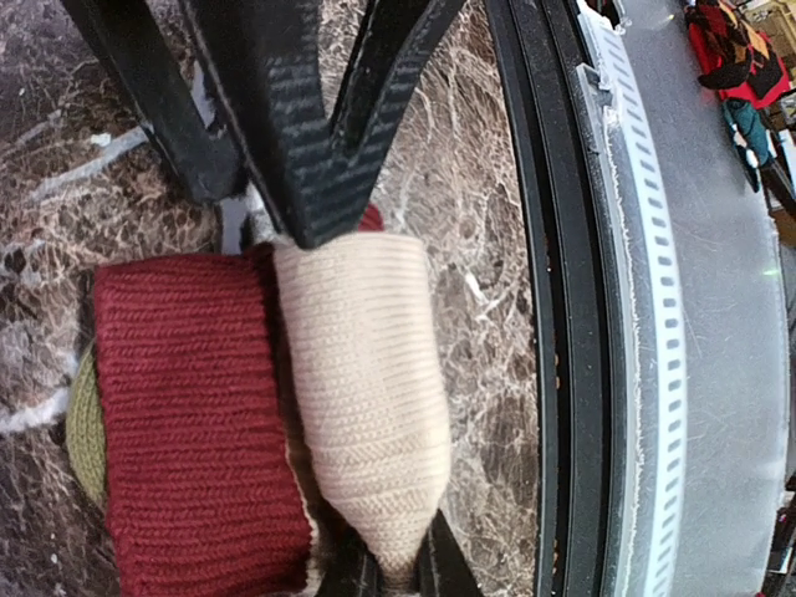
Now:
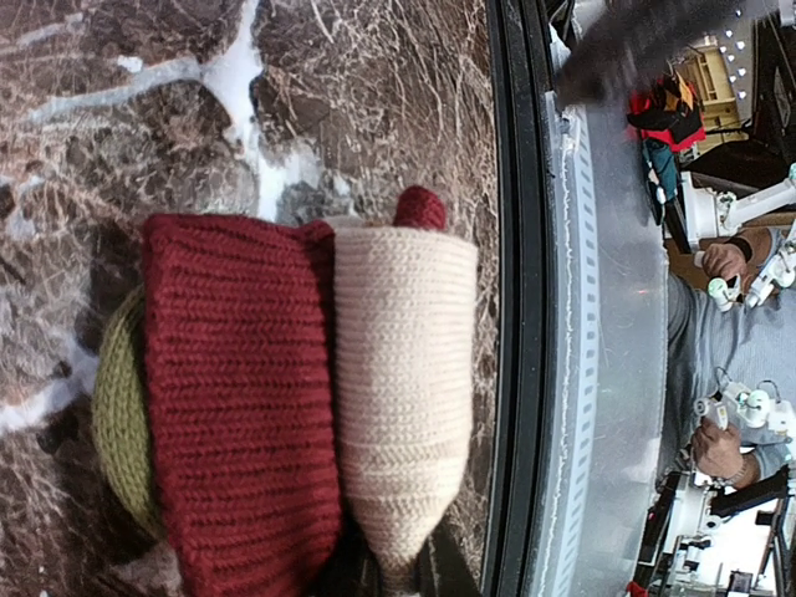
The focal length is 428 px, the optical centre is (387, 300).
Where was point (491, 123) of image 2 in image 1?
[502, 110]
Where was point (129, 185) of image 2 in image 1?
[108, 235]
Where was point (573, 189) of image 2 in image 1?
[626, 164]
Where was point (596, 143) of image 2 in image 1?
[655, 112]
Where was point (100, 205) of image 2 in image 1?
[87, 254]
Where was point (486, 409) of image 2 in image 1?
[525, 414]
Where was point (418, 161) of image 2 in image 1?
[404, 163]
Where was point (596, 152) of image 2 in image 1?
[656, 121]
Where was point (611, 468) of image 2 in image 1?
[717, 470]
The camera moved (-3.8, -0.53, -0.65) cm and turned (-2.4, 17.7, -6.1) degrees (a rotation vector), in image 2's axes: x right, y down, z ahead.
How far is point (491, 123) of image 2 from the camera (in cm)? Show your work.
Same point in image 1: (502, 110)
Lens distortion: too large to triangulate
Depth by eye ~ 16.3 cm
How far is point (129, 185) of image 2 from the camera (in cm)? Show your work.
Same point in image 1: (108, 235)
Lens distortion: too large to triangulate
Depth by eye ~ 6.6 cm
